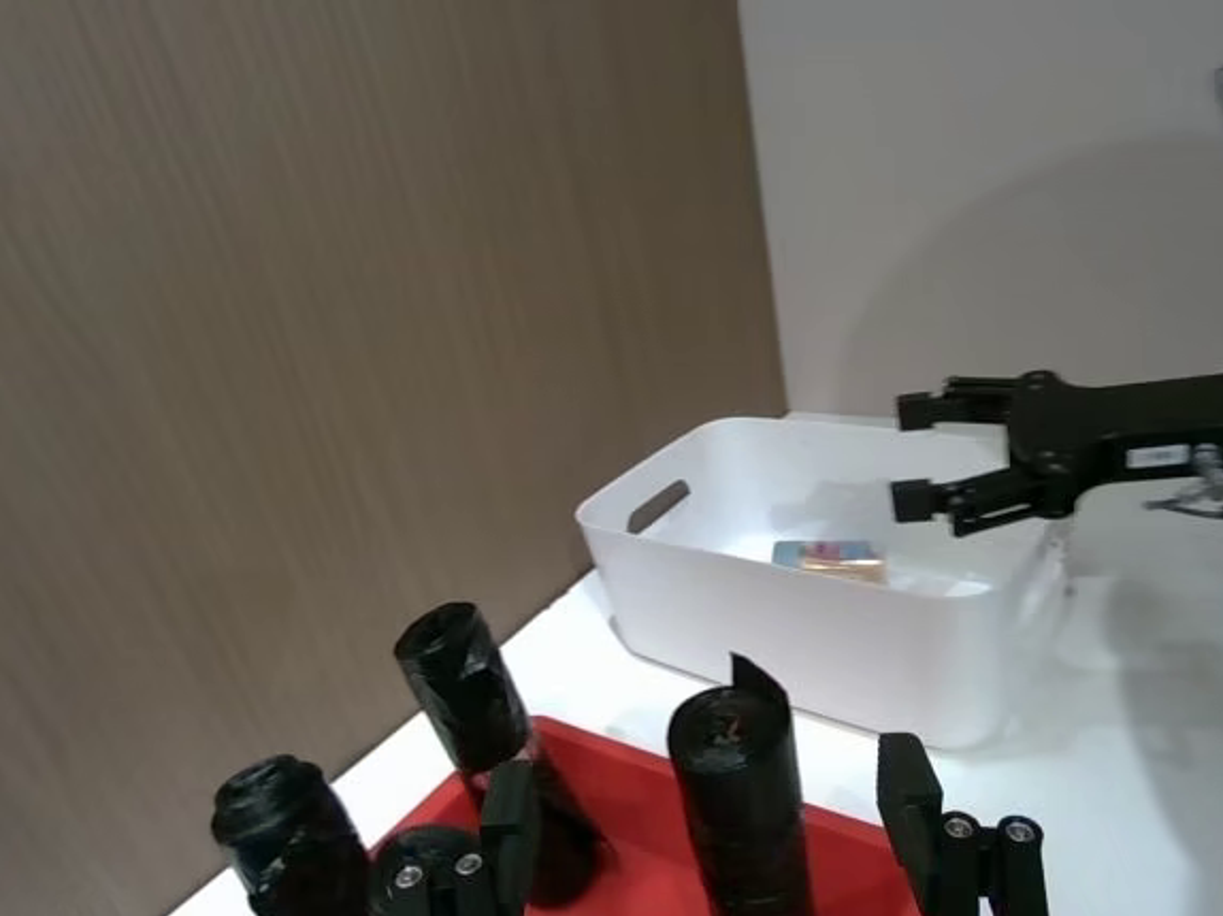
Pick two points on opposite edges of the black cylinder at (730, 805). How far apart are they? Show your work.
Actual size ≈ 3.9 cm
Opposite edges: (685, 812), (799, 797)
Size in the image = √((799 - 685)² + (812 - 797)²) = 115 px
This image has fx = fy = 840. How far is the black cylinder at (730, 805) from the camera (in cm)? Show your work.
Depth = focal length · actual size / size in the image = 840 · 3.9 / 115 = 28.5 cm
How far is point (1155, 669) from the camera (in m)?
0.506
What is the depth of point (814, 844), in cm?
36.7
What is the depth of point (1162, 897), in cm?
37.5
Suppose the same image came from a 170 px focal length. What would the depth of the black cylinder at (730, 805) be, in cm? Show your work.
Depth = focal length · actual size / size in the image = 170 · 3.9 / 115 = 5.8 cm
